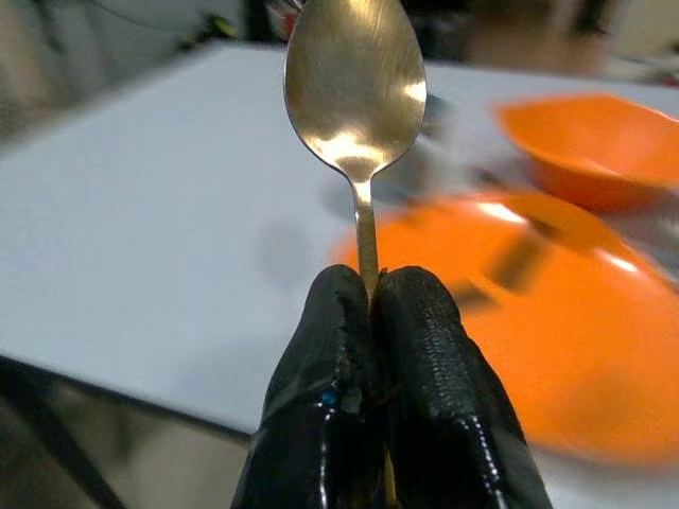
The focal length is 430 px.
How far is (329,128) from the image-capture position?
122mm

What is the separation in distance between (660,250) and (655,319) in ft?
0.260

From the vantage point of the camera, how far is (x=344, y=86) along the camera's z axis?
0.122 meters

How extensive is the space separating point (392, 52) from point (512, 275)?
0.653 feet

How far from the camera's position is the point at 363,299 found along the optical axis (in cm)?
8.1

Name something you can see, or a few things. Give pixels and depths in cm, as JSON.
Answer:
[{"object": "metal spoon", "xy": [355, 80], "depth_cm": 12.2}]

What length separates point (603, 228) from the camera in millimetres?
299

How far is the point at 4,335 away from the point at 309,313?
0.916ft

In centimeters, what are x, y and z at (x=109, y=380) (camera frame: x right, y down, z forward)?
(-12.7, 7.2, 23.7)

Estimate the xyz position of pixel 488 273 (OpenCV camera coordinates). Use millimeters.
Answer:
(99, 15, 281)

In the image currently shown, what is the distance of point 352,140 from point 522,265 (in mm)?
206

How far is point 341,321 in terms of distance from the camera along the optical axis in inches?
2.72

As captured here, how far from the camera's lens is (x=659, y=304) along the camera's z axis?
25.4 cm

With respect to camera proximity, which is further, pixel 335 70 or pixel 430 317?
pixel 335 70

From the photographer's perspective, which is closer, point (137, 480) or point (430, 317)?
point (430, 317)

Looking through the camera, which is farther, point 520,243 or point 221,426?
point 520,243

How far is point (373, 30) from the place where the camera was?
0.122m

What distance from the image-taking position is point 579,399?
8.34 inches
